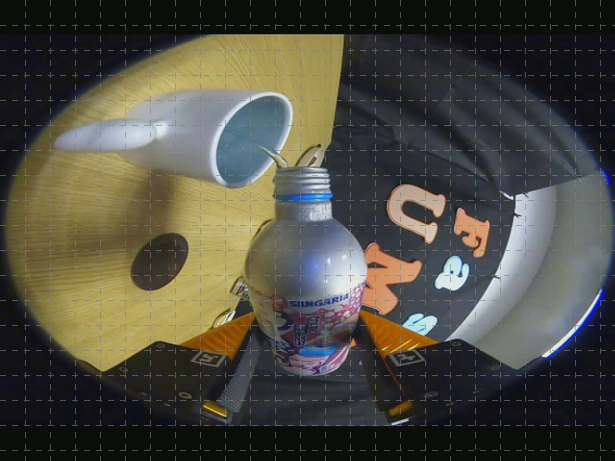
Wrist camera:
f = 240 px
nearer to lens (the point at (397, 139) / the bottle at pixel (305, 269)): the bottle at pixel (305, 269)
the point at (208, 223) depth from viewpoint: 363mm
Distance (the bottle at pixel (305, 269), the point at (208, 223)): 325mm
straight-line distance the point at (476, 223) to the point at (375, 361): 1329mm
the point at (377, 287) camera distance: 889mm
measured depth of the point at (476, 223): 1018mm
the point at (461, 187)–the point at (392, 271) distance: 785mm
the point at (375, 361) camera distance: 74mm
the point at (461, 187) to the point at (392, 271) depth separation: 140mm
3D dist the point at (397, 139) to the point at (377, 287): 1006mm
